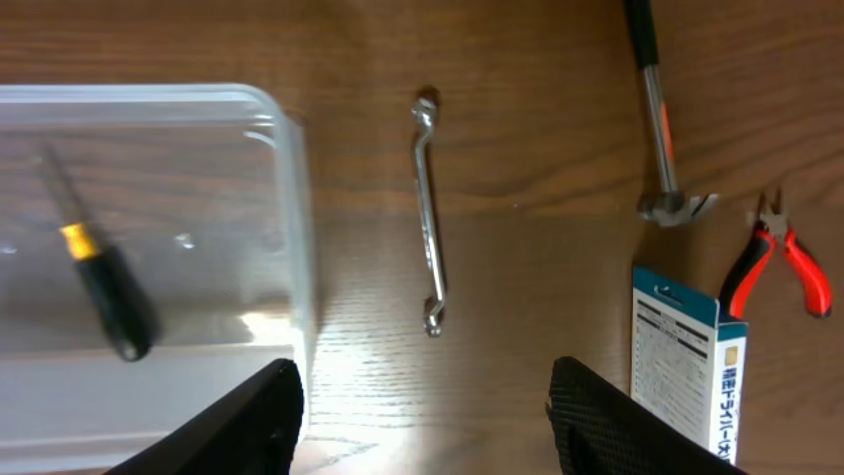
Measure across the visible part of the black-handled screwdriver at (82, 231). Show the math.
Actual size ~ 15.0 cm
Opposite edges: (43, 152), (144, 355)
Size in the image = sqrt((144 - 43)**2 + (355 - 152)**2) = 227 px
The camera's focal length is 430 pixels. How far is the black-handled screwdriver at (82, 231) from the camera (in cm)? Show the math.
Distance = focal length * actual size / size in the image = 430 * 15.0 / 227 = 28.4 cm
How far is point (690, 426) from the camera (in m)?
0.28
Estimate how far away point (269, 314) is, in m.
0.31
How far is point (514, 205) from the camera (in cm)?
30.3
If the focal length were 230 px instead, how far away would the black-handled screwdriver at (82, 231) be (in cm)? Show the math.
Distance = focal length * actual size / size in the image = 230 * 15.0 / 227 = 15.2 cm
